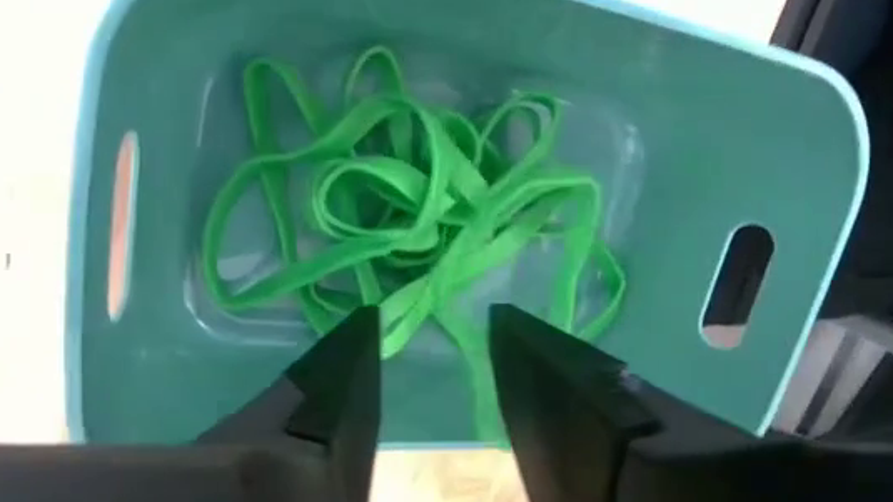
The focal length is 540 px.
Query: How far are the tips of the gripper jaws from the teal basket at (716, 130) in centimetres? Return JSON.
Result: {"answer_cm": 9.3}
